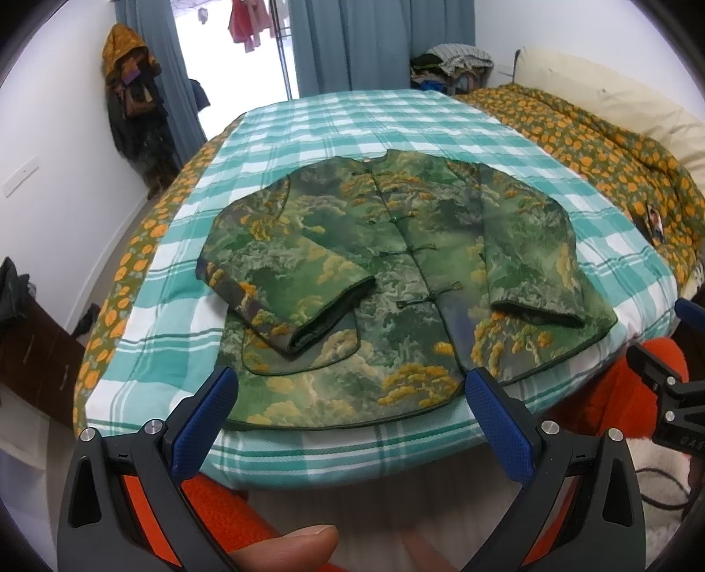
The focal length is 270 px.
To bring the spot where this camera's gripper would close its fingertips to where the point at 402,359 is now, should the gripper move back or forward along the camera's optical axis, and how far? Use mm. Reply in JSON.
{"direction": "forward", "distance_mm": 135}

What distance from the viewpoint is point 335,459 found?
0.791 feet

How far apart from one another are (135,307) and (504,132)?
135.3 cm

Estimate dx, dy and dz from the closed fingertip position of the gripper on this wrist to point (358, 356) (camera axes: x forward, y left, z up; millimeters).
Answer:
(149, -9, -32)

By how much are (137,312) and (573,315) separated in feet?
2.291

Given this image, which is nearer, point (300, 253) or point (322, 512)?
point (300, 253)

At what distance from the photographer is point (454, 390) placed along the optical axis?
0.238m

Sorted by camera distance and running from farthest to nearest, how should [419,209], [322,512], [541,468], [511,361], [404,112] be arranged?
1. [404,112]
2. [322,512]
3. [419,209]
4. [511,361]
5. [541,468]

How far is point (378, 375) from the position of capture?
0.264 m

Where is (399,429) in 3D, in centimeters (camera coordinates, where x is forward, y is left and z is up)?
(24.8, -5.0, -13.8)

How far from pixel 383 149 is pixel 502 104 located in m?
1.021

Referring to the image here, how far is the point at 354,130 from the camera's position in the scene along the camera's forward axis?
0.863 m

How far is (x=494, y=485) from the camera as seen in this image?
53.9 cm

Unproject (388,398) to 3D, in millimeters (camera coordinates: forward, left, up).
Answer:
(245, -36, -101)

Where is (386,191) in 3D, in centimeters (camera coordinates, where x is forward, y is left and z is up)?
(52.2, -7.2, 20.4)

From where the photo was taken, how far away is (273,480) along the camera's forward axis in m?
0.231

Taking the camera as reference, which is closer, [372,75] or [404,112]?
[404,112]

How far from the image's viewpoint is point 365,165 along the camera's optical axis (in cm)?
59.2

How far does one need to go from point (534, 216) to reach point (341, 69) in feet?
7.781

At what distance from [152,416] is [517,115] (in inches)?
64.41

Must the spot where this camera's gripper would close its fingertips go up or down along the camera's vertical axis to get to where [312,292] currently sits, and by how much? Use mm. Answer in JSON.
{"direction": "up", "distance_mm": 35}

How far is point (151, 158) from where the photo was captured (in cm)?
170.7

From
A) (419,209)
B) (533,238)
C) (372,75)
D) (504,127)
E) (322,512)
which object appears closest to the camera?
(533,238)

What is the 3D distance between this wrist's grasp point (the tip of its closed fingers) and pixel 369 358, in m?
0.153

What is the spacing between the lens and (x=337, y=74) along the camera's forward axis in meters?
1.842

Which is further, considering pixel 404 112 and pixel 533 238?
pixel 404 112

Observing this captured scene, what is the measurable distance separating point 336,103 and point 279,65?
1.554 meters
